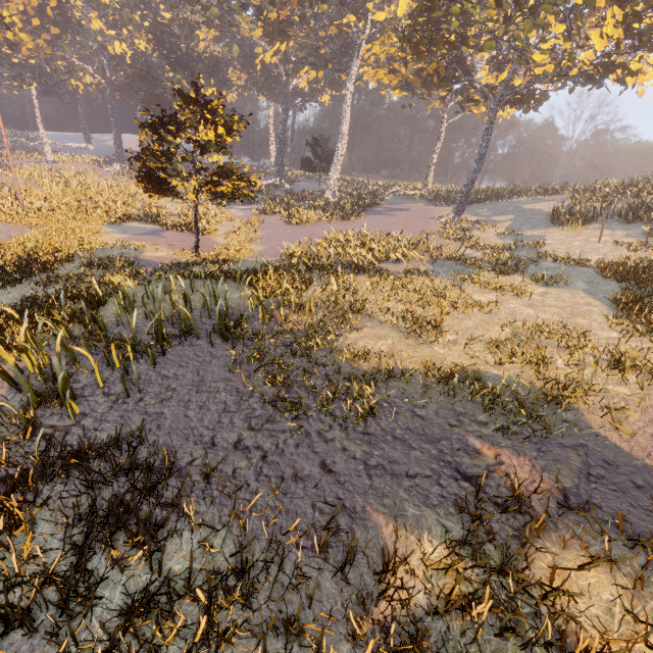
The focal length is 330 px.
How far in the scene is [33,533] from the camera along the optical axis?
12.9 feet

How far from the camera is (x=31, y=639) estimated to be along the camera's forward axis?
3215 mm

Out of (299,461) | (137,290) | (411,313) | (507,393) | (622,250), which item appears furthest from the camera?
(622,250)

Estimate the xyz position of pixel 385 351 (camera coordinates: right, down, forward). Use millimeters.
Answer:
(1379, 587, 7672)

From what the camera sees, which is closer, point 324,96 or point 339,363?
point 339,363

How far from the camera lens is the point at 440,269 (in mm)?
13742

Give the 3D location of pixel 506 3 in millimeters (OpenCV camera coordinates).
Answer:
(8588, -15400, 15570)

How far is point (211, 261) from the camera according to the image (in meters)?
15.7

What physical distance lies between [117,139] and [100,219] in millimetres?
45886

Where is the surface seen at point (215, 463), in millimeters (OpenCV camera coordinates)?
(-1709, 2118, 5039)

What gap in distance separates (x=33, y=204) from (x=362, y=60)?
1557 inches

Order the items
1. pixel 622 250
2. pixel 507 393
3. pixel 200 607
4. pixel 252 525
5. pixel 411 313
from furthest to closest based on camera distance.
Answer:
pixel 622 250 → pixel 411 313 → pixel 507 393 → pixel 252 525 → pixel 200 607

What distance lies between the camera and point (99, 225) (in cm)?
2034

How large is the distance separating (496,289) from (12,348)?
1389 centimetres

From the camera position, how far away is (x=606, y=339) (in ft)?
26.1

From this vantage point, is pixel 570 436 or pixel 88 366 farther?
pixel 88 366

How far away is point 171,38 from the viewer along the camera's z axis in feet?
144

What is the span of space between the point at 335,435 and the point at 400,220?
873 inches

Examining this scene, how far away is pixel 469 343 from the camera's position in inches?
306

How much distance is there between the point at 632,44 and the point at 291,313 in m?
20.4

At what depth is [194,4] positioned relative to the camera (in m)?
34.0

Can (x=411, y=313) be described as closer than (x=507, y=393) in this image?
No

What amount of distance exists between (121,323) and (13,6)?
159ft
